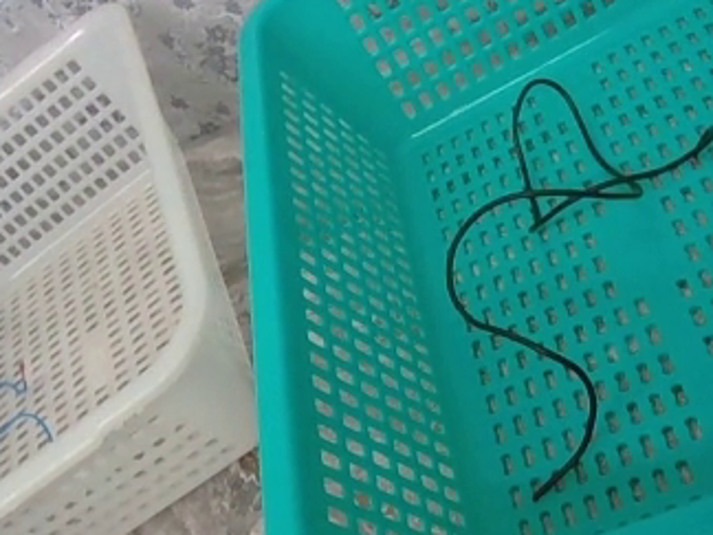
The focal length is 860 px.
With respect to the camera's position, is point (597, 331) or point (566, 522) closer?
point (566, 522)

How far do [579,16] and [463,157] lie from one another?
9.2 cm

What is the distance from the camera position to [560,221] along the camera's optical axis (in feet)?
1.315

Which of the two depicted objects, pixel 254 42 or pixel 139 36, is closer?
pixel 254 42

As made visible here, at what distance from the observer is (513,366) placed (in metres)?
0.366

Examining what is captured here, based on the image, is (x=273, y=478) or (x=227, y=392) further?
(x=227, y=392)

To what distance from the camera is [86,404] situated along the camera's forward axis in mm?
503

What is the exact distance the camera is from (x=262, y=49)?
42.9 cm

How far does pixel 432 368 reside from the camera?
37.4 cm

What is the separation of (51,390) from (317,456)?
31.2 cm

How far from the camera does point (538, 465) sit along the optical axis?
332 millimetres

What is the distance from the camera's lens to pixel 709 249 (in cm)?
35.0

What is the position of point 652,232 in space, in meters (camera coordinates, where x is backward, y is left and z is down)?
(-0.370, -0.127, -0.015)

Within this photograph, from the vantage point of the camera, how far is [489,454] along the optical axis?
347 millimetres

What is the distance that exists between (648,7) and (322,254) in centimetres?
22.6

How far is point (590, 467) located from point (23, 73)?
1.477 ft

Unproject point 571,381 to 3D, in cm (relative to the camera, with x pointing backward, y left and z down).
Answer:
(-34.7, -8.8, 4.7)
